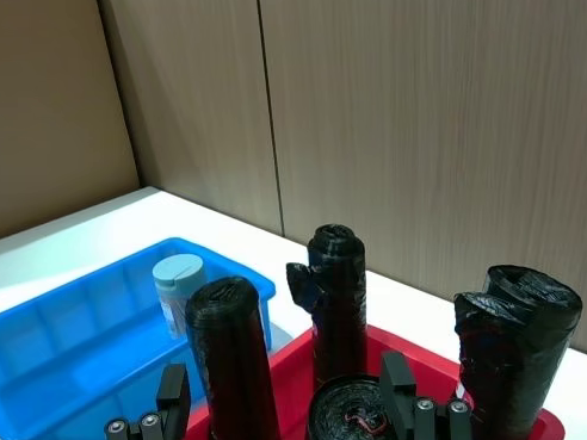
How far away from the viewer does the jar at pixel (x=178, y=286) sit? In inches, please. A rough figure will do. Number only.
17
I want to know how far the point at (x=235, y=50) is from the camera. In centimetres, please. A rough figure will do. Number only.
61
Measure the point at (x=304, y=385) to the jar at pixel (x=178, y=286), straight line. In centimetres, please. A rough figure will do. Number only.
15
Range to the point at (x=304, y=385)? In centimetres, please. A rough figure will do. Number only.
37
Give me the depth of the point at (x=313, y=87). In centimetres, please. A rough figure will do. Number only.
54
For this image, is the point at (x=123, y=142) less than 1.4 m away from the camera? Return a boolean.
True
